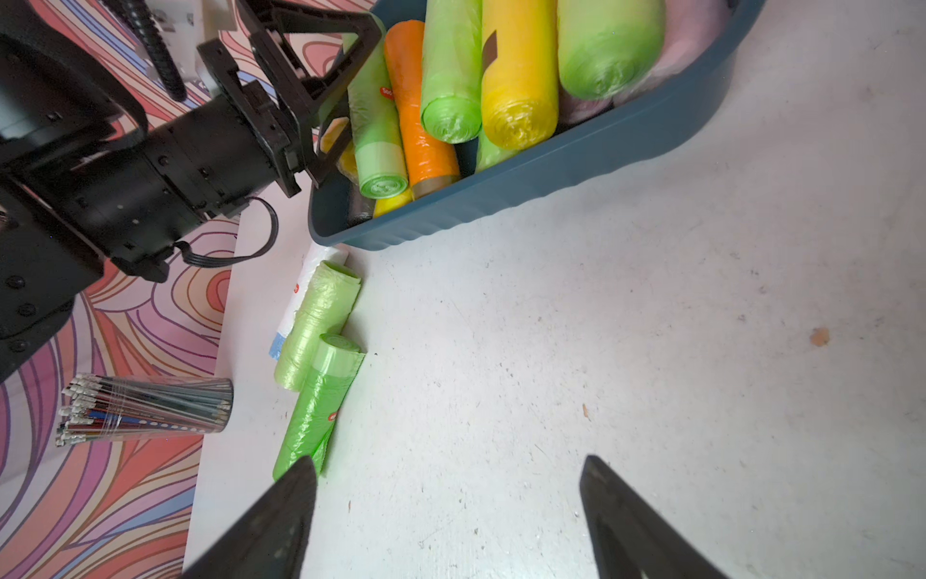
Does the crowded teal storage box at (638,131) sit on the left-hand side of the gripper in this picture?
nope

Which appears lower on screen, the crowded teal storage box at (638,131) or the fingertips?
the fingertips

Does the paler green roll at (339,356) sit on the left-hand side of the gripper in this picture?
yep

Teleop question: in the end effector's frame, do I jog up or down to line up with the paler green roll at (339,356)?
down

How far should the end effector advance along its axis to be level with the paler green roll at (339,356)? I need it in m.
0.201

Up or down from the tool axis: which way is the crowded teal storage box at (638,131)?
up

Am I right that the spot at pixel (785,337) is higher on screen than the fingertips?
yep

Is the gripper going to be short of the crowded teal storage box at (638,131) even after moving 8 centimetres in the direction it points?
yep

